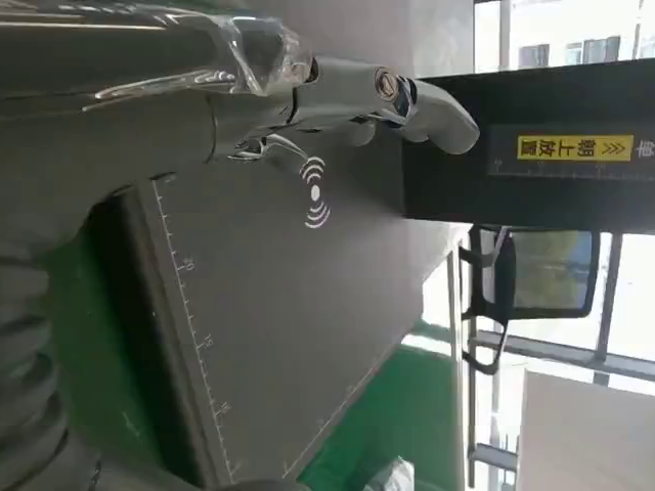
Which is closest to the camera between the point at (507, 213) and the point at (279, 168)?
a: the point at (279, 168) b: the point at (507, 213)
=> a
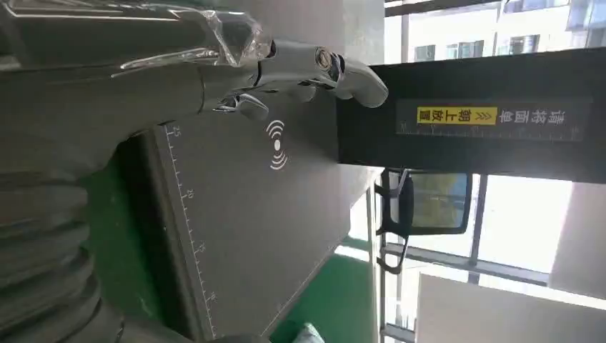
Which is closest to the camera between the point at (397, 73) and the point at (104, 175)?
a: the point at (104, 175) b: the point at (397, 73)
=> a
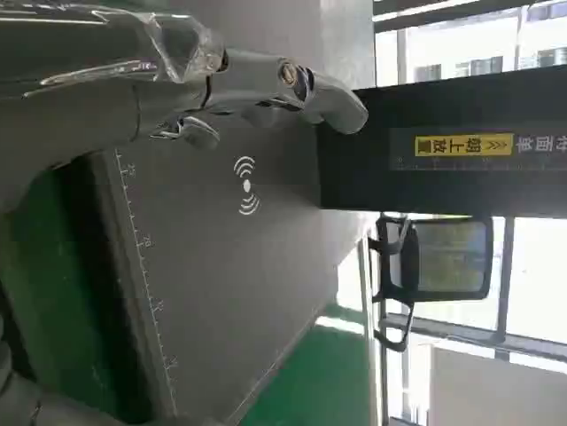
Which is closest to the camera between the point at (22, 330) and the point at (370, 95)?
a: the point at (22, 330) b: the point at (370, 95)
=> a
